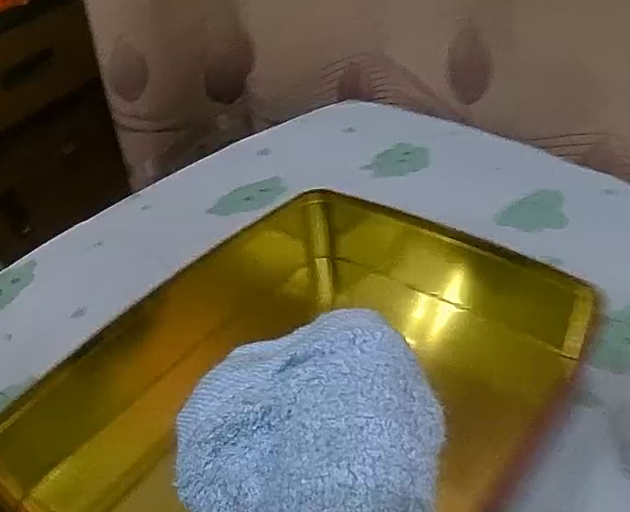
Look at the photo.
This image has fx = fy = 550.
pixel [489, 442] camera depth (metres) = 0.22
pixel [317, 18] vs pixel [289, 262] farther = pixel [317, 18]
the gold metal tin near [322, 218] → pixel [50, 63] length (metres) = 0.65
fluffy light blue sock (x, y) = [322, 478]
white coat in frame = Nope
